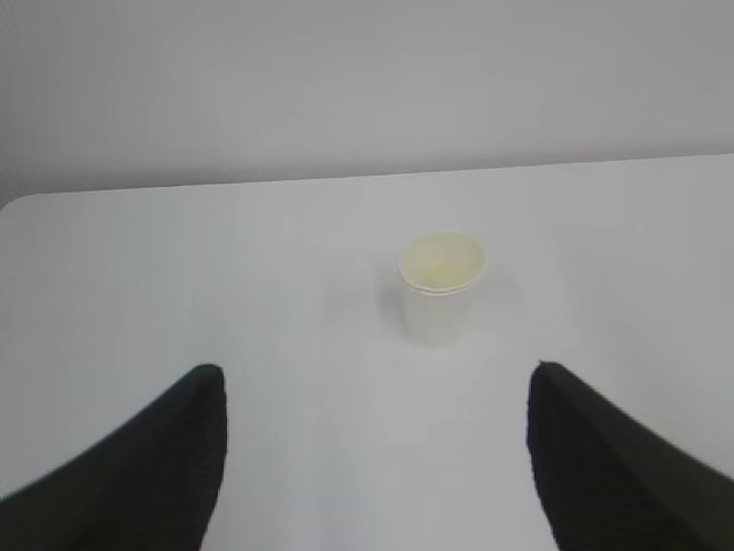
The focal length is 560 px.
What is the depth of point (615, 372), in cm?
47.5
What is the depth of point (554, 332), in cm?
50.8
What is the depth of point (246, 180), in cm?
71.6
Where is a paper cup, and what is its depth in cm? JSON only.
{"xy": [442, 264], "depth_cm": 49.7}
